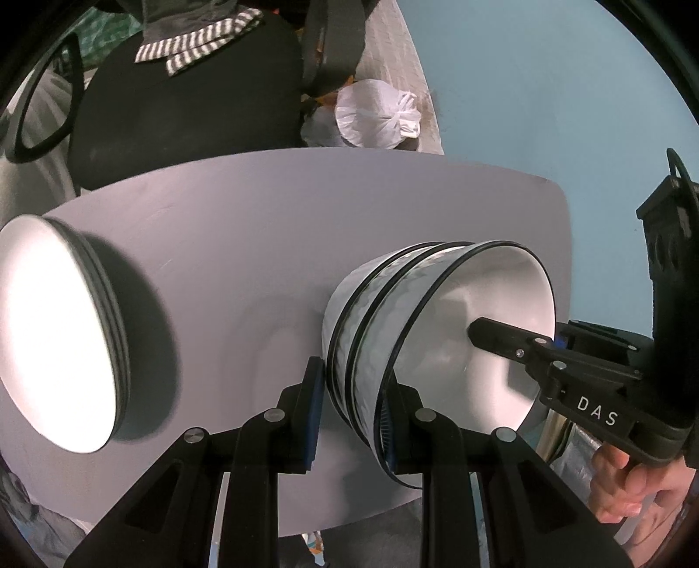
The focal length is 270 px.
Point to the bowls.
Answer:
(419, 331)

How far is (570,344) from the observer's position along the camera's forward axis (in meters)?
0.130

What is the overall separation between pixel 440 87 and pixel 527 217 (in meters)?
0.418

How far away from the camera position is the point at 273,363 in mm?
183

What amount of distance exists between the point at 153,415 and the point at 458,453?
0.215 m

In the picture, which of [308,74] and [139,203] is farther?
[308,74]

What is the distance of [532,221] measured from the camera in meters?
0.249

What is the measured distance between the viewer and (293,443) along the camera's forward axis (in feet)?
0.226

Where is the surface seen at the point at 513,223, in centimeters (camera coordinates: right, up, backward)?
(17.5, 7.5, -23.8)

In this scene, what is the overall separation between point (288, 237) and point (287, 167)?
50mm

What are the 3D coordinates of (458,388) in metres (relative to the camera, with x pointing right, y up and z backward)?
(0.067, -0.057, -0.146)

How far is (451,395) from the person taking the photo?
0.147 meters

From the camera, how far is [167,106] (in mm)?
282

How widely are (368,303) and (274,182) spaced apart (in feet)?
0.389

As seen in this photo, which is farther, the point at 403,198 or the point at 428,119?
the point at 428,119

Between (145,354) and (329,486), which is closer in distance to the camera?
(145,354)

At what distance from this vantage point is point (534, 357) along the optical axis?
0.324ft

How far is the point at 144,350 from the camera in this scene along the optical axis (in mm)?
150
